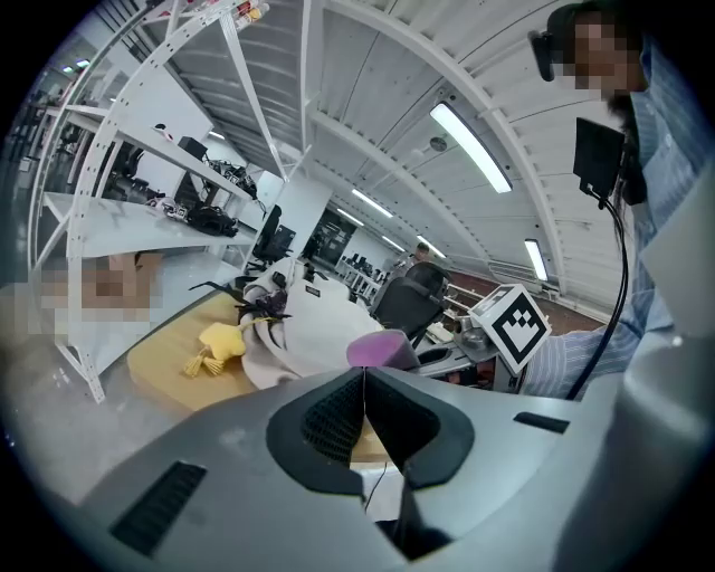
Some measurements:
Tell me the distance from the viewpoint to the cloth located at [381, 350].
a: 12.7 cm b: 19.9 cm
Answer: b
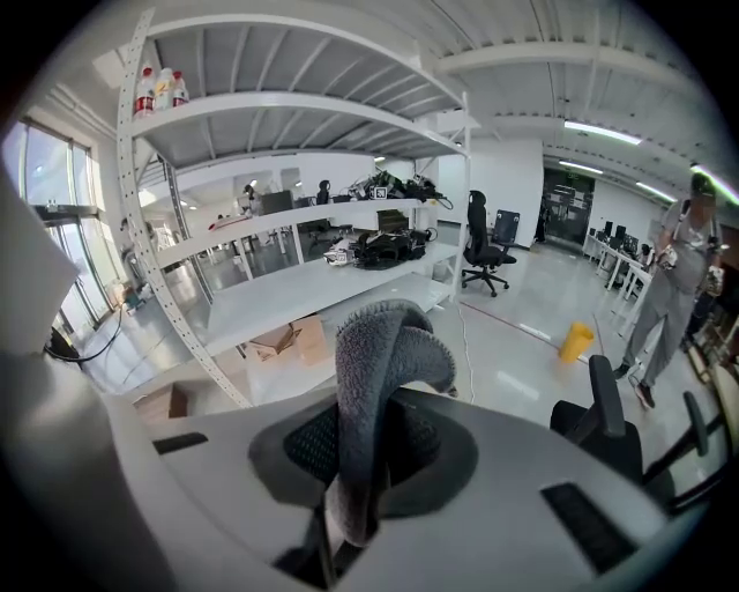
Tell me the distance from the viewpoint to the cloth located at [375, 360].
a: 21.6 cm b: 12.8 cm c: 7.6 cm d: 36.5 cm
Answer: c
